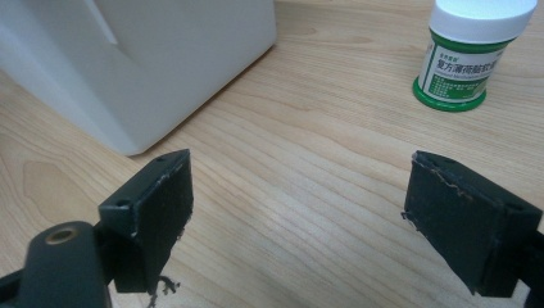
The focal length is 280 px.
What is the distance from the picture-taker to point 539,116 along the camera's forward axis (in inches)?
5.88

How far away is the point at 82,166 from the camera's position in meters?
0.179

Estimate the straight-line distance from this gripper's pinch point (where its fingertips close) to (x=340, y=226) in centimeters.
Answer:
3.8

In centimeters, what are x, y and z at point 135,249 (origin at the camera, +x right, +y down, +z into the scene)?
(-3.1, 2.2, 6.4)

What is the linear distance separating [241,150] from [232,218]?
4.4 centimetres

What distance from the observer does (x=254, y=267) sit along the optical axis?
12.0cm

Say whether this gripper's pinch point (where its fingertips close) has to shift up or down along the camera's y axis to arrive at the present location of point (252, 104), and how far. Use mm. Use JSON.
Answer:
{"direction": "up", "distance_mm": 41}

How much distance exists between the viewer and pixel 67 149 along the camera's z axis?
0.192 m

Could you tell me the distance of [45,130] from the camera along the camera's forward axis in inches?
8.31

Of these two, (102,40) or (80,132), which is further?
(80,132)

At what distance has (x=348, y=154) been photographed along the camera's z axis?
0.499 feet

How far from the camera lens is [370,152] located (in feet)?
0.495

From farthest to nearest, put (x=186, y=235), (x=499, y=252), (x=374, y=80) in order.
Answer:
(x=374, y=80) > (x=186, y=235) > (x=499, y=252)

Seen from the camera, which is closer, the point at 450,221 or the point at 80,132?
the point at 450,221

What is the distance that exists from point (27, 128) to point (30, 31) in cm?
14.8

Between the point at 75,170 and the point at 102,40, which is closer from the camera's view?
the point at 102,40

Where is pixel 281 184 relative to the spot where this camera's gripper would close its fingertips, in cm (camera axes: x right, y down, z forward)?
(-0.4, 0.9, 3.4)

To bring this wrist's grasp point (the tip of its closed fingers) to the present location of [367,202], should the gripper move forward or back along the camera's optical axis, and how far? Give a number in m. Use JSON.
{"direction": "forward", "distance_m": 0.020}

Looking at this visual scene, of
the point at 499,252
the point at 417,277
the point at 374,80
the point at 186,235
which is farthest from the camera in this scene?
the point at 374,80

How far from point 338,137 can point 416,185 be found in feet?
0.249

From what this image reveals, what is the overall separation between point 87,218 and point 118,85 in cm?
7.4

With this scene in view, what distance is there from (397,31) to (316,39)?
66 mm

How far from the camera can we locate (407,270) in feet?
0.362

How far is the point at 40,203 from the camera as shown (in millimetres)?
163

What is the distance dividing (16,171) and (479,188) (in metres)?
0.250

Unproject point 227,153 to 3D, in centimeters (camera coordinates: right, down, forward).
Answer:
(-2.6, 0.0, 16.7)

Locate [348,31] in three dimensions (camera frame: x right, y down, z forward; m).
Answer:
(0.066, -0.105, 0.238)
